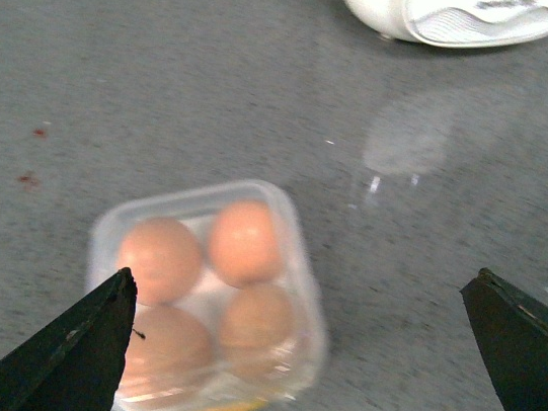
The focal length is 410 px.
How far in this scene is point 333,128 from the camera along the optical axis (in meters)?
0.30

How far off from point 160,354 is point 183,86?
0.775 feet

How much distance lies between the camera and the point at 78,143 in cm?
29.5

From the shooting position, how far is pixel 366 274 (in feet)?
0.77

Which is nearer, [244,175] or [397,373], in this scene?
[397,373]

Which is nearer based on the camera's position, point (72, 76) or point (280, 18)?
point (72, 76)

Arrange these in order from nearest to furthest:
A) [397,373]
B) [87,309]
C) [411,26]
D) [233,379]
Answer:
[87,309] → [233,379] → [397,373] → [411,26]

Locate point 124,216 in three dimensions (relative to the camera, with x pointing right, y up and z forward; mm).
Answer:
(-72, -5, 191)

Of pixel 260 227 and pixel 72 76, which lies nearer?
pixel 260 227

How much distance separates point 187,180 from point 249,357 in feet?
0.47

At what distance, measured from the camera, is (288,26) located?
37.6 centimetres

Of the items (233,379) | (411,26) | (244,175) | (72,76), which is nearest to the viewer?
(233,379)

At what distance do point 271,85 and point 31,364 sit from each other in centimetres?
29.2

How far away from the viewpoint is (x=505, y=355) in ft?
0.29

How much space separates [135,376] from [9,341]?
0.11 m

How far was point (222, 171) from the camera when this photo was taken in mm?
277

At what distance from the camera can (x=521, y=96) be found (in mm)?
315

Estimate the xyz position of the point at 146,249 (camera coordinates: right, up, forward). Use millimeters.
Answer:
(-57, -20, 179)

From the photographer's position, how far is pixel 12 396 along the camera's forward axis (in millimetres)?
60

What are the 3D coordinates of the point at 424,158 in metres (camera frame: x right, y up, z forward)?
(0.105, 0.033, 0.283)

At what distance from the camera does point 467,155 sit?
284 mm

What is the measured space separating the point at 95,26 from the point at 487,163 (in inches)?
14.45

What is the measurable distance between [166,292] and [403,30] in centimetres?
27.1
